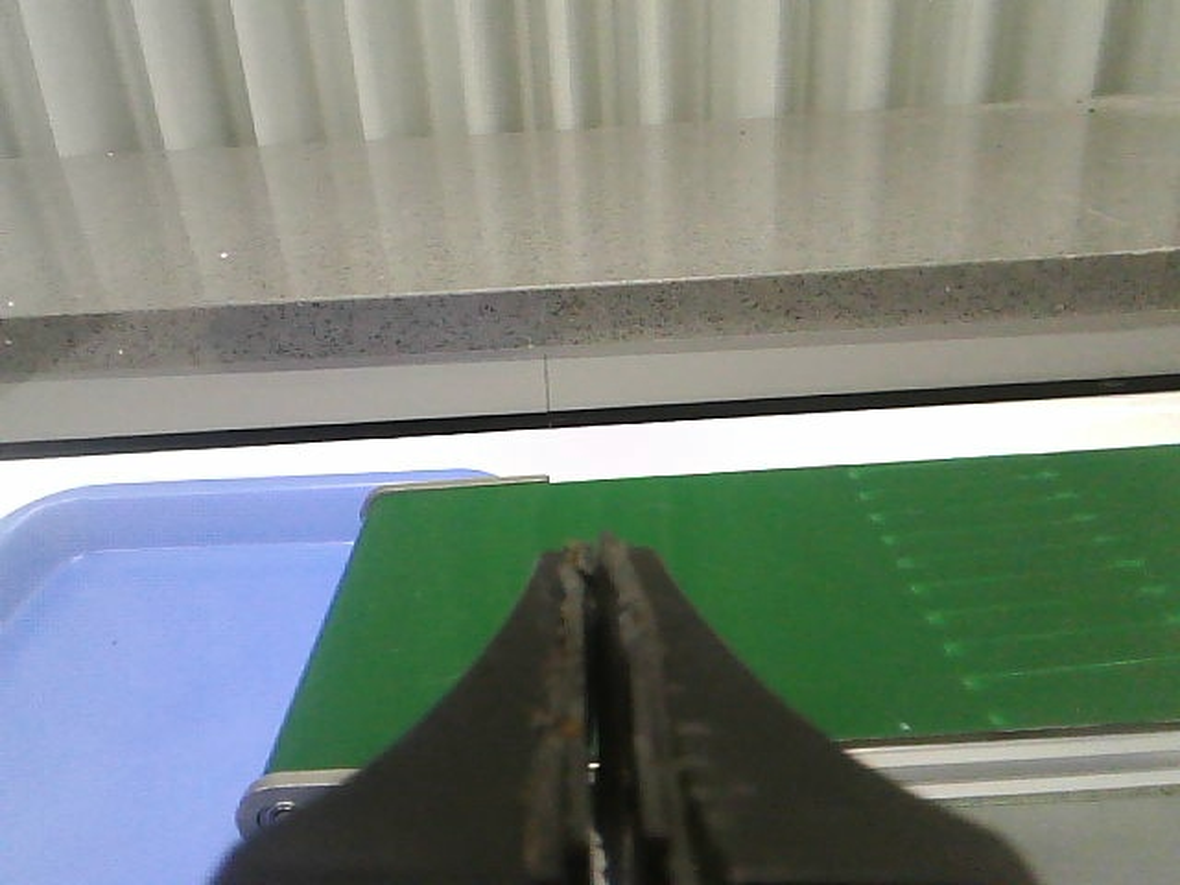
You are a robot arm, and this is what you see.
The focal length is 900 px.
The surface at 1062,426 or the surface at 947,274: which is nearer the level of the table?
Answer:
the surface at 1062,426
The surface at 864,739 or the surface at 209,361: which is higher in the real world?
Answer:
the surface at 209,361
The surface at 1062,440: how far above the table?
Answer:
0 centimeters
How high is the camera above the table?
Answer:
22 centimeters
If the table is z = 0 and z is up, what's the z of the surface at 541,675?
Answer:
17 centimeters
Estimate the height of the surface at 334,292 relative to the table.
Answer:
9 centimeters
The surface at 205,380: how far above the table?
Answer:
5 centimeters
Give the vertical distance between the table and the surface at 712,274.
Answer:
9 centimeters
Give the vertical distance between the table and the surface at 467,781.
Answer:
17 centimeters
